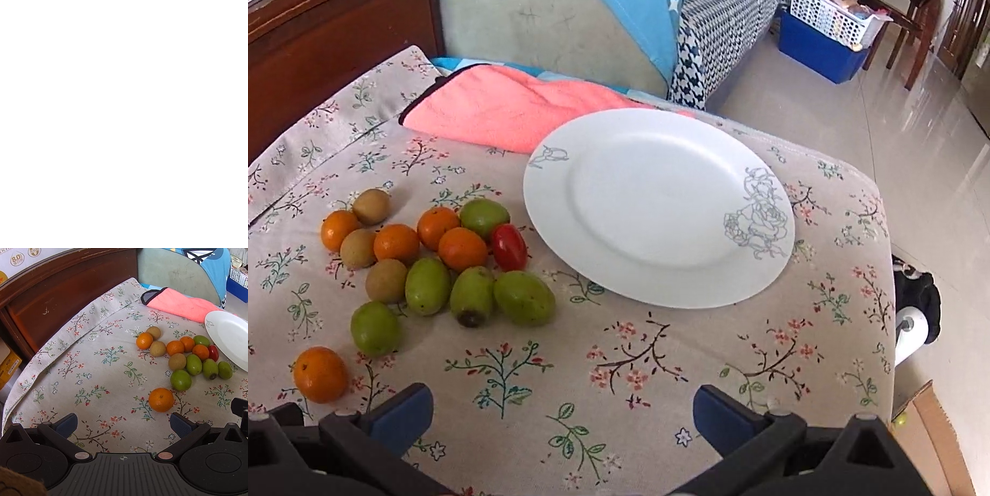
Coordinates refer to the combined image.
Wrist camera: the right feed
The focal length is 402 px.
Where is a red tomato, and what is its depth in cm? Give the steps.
Pixel: (509, 247)
Endpoints: (491, 248), (526, 246)
Size in pixels = sqrt((526 - 491)^2 + (248 - 246)^2) = 35 px
Physical size ≈ 2.2 cm
Depth = focal length * physical size / size in pixels = 402 * 2.2 / 35 = 25.3 cm
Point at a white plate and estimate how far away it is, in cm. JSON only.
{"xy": [622, 190], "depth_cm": 29.4}
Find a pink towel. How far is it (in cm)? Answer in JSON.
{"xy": [504, 103], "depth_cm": 33.7}
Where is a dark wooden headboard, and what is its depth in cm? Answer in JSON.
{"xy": [273, 54], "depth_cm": 26.6}
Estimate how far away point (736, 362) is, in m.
0.22
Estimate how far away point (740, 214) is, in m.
0.28
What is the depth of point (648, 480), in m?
0.19
